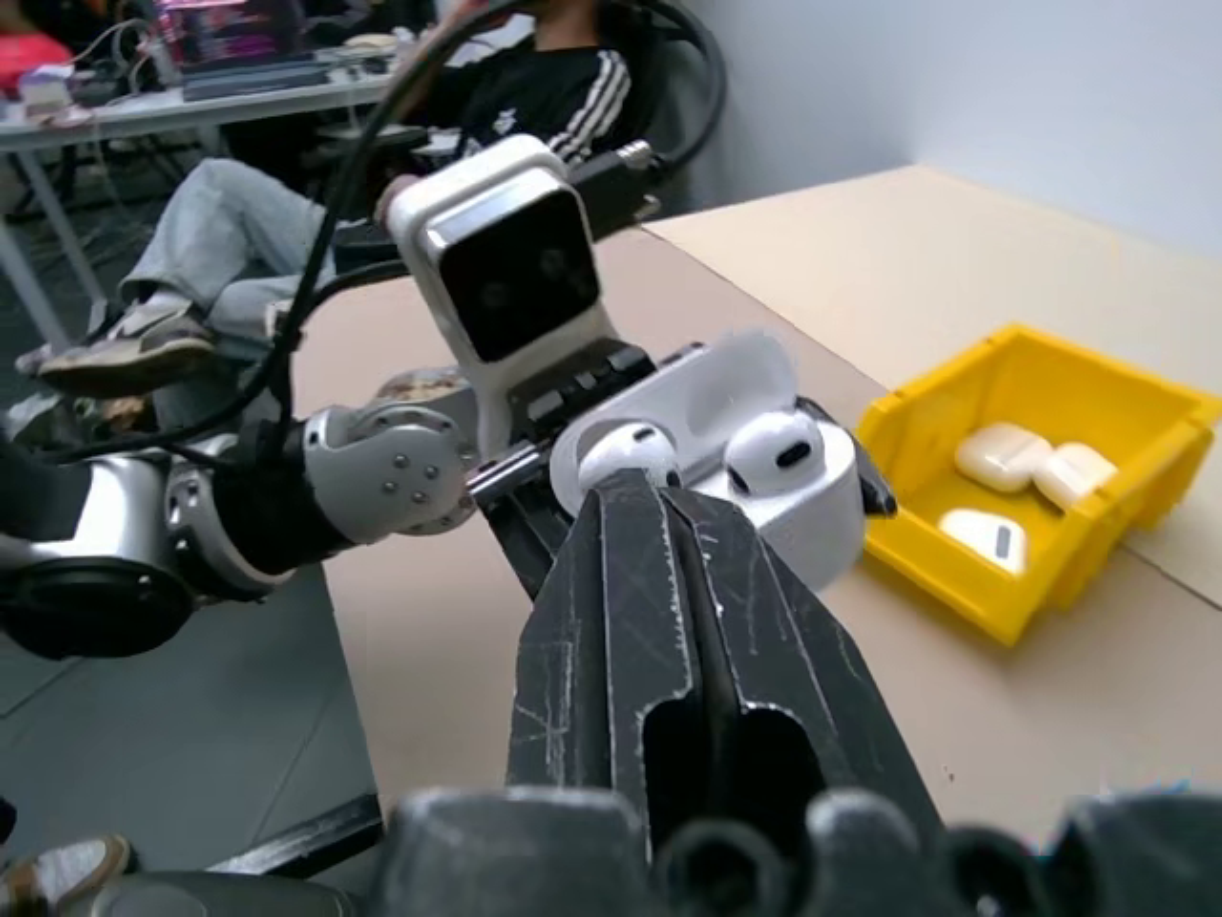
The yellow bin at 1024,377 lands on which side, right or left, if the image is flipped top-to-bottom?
Right.
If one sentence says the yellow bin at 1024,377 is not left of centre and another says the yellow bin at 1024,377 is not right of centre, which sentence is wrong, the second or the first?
The second.
